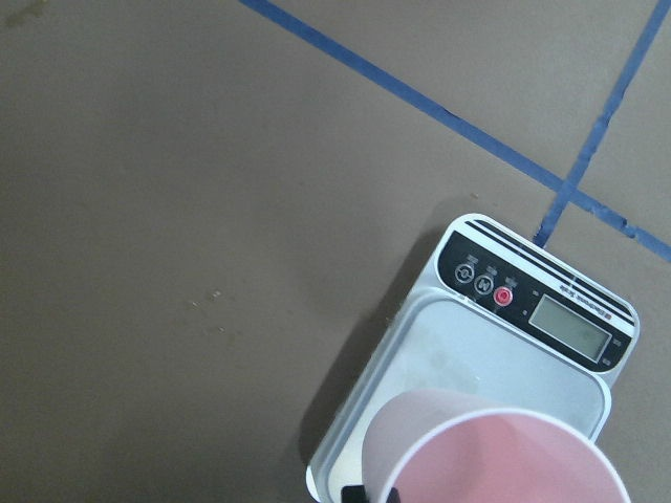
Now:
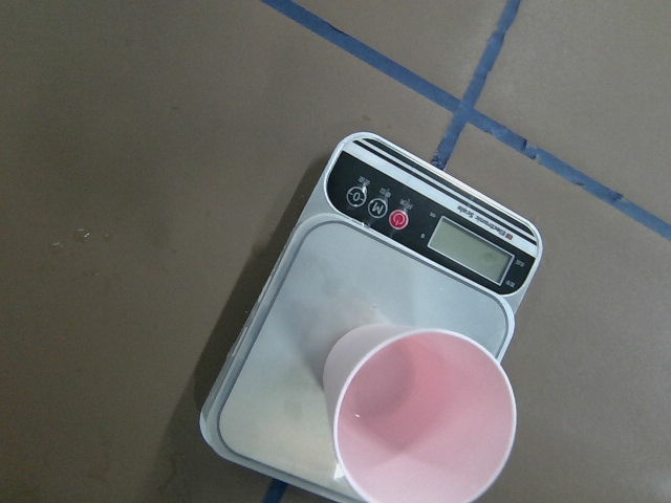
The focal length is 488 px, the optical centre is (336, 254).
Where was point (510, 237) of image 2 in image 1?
[608, 317]
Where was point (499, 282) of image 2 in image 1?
[596, 360]
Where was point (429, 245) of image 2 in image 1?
[530, 322]
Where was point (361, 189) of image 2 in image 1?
[469, 266]
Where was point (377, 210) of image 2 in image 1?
[484, 286]
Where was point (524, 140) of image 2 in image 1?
[624, 220]
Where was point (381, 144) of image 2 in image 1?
[490, 225]
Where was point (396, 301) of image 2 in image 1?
[499, 376]
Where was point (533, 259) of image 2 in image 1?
[629, 339]
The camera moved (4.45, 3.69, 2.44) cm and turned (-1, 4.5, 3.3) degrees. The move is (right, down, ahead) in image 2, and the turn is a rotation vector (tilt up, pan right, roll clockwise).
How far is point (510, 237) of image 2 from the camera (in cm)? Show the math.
Match in image 1: (608, 317)
Lens distortion: small
With the camera's turn undone = (608, 317) rotated by (1, -4.5, -3.3) degrees = (562, 292)
Parallax in y = 292 - 237 = 55 px
Pixels from centre = 292 - 254 = 38 px
Depth = (focal length * move down - pixels from centre * move ahead) / parallax = (488 * 3.69 - 38 * 2.44) / 55 = (1800.72 - 92.72) / 55 = 1708 / 55 = 31.1 cm
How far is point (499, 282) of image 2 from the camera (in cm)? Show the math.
Match in image 1: (596, 360)
Lens distortion: small
With the camera's turn undone = (596, 360) rotated by (1, -4.5, -3.3) degrees = (553, 334)
Parallax in x = 553 - 499 = 54 px
Pixels from centre = 553 - 336 = 217 px
Depth = (focal length * move right - pixels from centre * move ahead) / parallax = (488 * 4.45 - 217 * 2.44) / 54 = (2171.6 - 529.48) / 54 = 1642.12 / 54 = 30.4 cm
